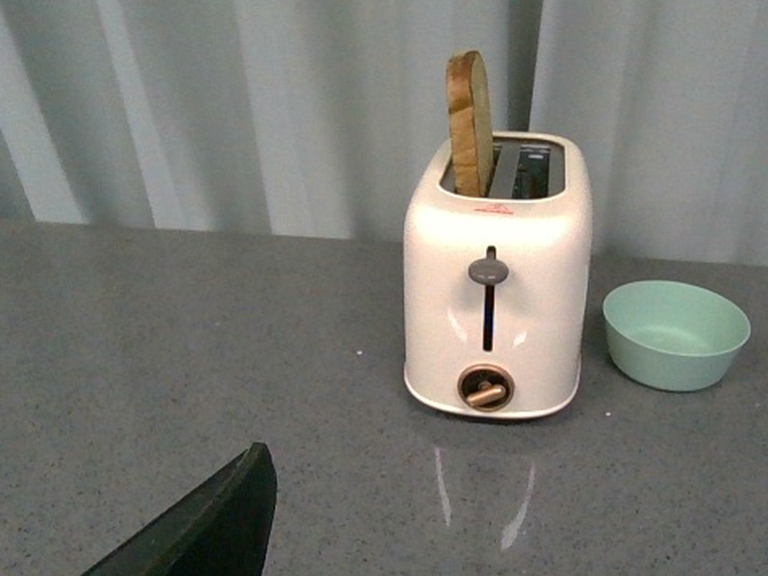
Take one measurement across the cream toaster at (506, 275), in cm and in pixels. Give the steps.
True size ≈ 11.9 cm
Edge pixels: (404, 275), (586, 275)
Apparent size = 586 − 404 = 182 px
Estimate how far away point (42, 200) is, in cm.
78.0
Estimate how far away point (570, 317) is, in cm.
42.7
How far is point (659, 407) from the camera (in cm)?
50.1
